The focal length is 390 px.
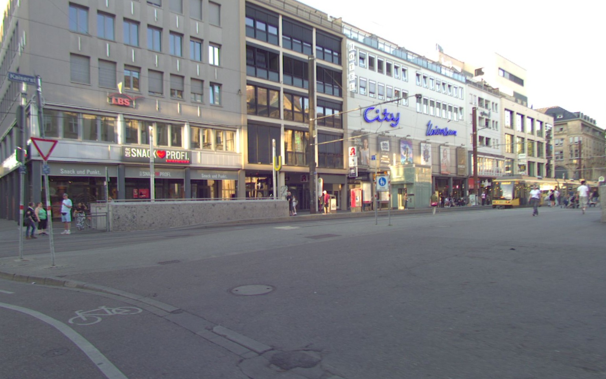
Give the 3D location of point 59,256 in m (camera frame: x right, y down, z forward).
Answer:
(-6.57, 1.74, 10.36)

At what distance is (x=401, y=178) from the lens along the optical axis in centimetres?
4074

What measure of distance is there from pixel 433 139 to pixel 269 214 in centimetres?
3686

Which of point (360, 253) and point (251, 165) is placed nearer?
point (360, 253)

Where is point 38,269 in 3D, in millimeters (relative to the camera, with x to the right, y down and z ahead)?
(-5432, 1591, 7856)

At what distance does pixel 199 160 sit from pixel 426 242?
23175 mm

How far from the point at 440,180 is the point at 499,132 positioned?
17.3 m

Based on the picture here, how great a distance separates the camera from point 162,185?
3342 cm

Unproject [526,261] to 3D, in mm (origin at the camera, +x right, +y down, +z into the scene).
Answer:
(4264, 1340, 7604)

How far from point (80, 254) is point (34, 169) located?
55.0 feet

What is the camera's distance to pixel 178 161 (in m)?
29.3

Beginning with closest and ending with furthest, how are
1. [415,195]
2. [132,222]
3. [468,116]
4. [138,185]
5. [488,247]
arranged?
[488,247]
[132,222]
[138,185]
[415,195]
[468,116]

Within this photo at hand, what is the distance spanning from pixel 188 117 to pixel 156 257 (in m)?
22.1

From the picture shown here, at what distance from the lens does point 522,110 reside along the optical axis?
78647 mm

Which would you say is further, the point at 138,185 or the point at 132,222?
the point at 138,185

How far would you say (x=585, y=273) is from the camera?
6.45 m

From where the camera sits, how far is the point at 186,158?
97.4ft

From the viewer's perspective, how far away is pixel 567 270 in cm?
672

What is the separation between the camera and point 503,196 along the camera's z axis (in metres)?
39.4

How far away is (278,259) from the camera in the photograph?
29.1 ft

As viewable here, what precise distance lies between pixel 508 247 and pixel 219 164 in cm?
2545

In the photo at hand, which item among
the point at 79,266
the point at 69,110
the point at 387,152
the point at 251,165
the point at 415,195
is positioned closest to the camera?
the point at 79,266

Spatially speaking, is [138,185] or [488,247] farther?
[138,185]
